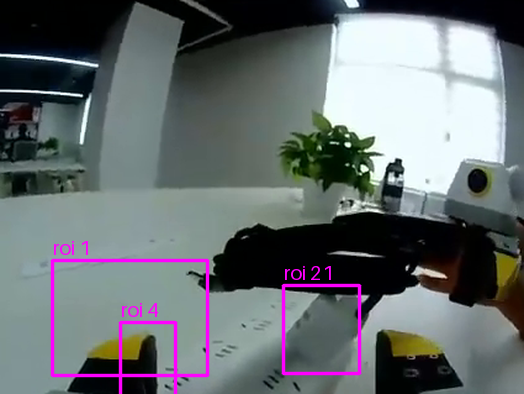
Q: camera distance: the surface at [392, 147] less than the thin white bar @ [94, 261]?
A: nope
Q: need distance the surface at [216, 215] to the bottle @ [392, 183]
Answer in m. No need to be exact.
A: Straight line: 0.6 m.
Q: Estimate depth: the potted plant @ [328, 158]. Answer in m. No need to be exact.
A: That's 0.8 m.
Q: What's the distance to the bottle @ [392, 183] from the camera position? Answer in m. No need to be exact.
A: It's about 0.8 m away.
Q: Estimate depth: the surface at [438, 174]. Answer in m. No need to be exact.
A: It's about 1.9 m away.
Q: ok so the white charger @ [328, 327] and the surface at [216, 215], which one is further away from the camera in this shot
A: It's the surface at [216, 215].
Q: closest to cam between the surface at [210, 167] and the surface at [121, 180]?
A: That would be the surface at [121, 180].
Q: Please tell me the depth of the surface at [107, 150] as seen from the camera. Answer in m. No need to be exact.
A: The depth is 2.2 m.
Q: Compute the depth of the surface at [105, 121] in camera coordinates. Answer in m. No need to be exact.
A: Roughly 2.1 m.
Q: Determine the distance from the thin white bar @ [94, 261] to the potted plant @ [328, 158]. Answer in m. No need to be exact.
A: Looks like 0.7 m.
